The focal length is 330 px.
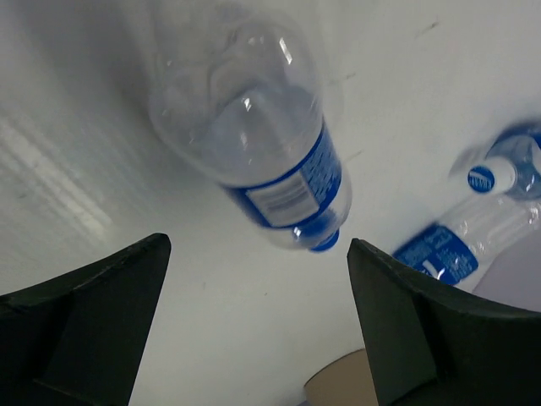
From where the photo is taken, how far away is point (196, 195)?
0.647 feet

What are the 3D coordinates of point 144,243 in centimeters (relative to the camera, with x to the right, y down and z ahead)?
(-4.9, 1.4, 12.9)

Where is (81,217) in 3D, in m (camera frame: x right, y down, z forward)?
(-0.099, 0.006, 0.173)

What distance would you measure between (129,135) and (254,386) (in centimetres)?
48.4

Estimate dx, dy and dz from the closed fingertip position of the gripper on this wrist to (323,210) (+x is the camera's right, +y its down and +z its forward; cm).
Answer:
(3.1, -1.5, 1.0)

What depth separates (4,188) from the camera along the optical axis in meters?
0.146

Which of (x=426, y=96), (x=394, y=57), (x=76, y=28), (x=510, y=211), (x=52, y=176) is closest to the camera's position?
(x=76, y=28)

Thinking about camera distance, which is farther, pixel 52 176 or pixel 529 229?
pixel 529 229

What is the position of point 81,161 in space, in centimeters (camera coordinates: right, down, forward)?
(-8.7, -2.0, 15.3)

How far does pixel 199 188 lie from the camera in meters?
0.194

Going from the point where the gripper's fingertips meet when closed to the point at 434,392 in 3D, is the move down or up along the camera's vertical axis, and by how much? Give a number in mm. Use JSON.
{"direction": "down", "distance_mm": 25}

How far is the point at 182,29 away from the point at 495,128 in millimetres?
285

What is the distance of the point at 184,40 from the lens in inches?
5.35

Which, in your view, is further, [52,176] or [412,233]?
[412,233]

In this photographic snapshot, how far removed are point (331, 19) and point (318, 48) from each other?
0.014 meters

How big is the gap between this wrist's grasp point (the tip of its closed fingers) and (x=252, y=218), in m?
0.013

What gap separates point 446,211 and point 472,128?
12.2cm

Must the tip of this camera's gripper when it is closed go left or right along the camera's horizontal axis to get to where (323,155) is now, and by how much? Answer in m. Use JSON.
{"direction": "right", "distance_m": 0.028}

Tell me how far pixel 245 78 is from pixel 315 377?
625mm

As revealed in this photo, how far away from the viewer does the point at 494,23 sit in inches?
8.02

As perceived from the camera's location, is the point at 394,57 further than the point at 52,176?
Yes

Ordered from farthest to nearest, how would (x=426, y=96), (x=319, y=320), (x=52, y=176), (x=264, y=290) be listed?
(x=319, y=320) > (x=264, y=290) > (x=426, y=96) > (x=52, y=176)

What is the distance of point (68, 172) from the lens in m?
0.153

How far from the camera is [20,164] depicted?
5.58 inches

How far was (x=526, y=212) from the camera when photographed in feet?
1.157

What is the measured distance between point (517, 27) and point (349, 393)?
0.591 meters

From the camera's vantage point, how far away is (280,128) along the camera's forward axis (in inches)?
5.25
